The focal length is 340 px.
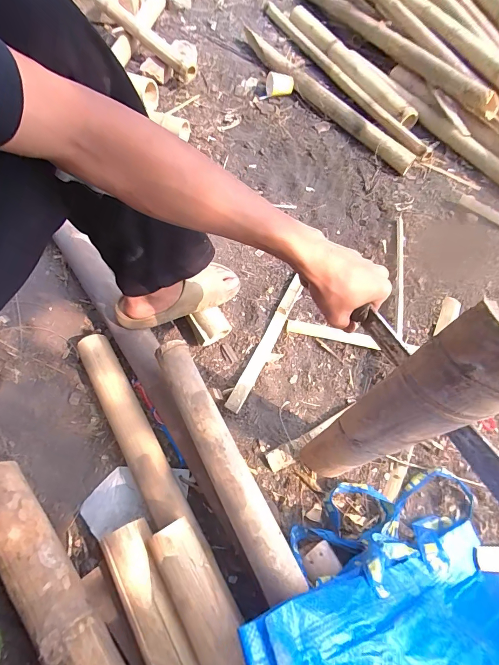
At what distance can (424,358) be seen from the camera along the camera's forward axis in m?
0.266

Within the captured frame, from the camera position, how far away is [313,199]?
961 millimetres

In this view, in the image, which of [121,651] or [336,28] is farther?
[336,28]

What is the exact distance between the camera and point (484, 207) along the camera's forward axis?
3.095 ft

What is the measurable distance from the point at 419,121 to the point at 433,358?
1093mm

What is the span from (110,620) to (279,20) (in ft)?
5.907

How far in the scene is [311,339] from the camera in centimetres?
77.4

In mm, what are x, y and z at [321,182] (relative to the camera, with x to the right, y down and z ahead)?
(210, -436, 983)

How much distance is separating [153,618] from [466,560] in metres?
0.532

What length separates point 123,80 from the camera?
0.333 meters

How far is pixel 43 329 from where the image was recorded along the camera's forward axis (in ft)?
2.481

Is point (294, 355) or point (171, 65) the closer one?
point (294, 355)

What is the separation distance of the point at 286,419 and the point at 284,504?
0.160 meters

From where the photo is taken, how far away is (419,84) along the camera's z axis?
103.8 centimetres

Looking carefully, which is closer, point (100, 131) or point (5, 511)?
point (100, 131)

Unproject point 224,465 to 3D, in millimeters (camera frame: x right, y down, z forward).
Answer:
(-37, 200, 509)

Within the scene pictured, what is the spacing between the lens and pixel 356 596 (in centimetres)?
43.8

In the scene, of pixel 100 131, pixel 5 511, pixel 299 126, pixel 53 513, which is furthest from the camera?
pixel 299 126

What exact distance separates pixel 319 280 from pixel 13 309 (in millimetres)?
729

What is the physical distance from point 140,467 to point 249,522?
22.1 centimetres

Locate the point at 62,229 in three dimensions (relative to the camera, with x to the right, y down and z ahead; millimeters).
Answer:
(-434, -239, 785)

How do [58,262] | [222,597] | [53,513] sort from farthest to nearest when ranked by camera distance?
[58,262] > [53,513] > [222,597]

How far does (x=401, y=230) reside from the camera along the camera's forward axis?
0.891 metres
